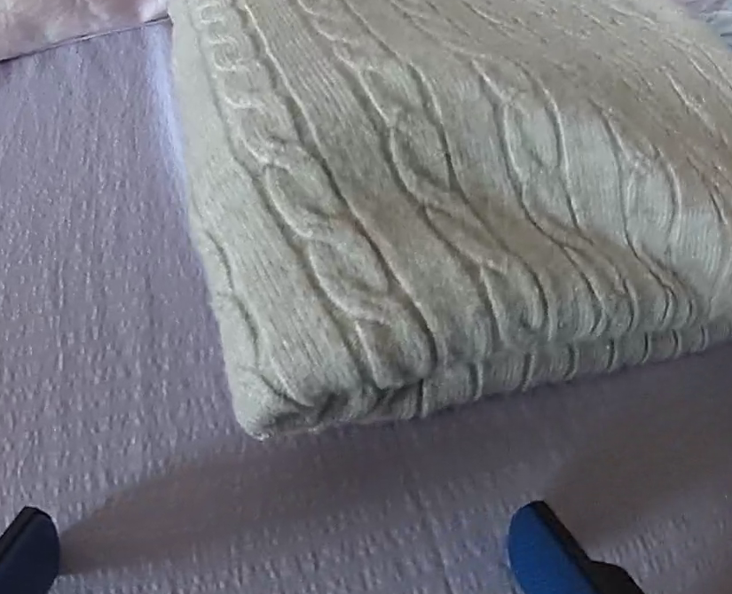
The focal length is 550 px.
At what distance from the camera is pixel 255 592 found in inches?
4.04

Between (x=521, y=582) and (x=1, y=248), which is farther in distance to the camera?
(x=1, y=248)

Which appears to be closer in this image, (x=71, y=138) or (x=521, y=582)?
(x=521, y=582)

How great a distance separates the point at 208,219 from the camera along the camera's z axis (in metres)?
0.112

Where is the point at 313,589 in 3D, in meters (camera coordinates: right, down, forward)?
(-0.010, 0.062, 0.105)

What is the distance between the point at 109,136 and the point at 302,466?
0.492ft

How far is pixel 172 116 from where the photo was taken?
0.200m

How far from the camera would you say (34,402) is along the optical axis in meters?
0.121

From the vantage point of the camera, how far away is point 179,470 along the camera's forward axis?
11.7 centimetres

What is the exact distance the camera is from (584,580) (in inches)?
3.19

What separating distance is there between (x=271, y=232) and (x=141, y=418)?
59 mm

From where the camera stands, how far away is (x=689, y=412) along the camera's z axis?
14.5 centimetres

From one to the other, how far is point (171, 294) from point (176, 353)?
0.020 m

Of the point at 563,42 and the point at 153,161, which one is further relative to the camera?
the point at 153,161

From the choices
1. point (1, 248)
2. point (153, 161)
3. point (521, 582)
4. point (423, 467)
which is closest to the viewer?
point (521, 582)

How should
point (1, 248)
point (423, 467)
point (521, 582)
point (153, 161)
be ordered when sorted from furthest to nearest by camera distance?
point (153, 161) → point (1, 248) → point (423, 467) → point (521, 582)

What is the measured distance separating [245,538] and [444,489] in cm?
4.7

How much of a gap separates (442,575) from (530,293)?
0.064 m

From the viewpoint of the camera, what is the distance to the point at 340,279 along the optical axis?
99 millimetres

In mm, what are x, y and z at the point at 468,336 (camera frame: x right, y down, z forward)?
(19, 7, 102)

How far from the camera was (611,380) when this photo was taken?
148mm

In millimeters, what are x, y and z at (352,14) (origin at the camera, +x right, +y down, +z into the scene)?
(-1, -83, 146)
